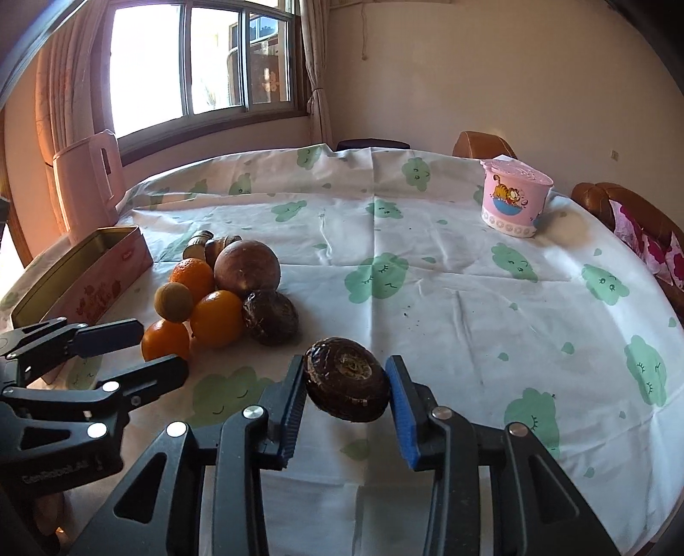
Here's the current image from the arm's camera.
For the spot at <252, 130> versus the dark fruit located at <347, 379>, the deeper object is the spot at <252, 130>.
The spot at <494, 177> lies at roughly 26.1 cm from the camera.
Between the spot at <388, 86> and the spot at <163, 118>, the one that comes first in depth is the spot at <163, 118>.
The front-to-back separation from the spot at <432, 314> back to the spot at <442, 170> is 17.9 cm.
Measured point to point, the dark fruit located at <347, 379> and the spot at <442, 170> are 37.8 cm apart.
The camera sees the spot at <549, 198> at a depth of 27.5 cm.
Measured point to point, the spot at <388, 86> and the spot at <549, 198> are 230.1 cm apart.
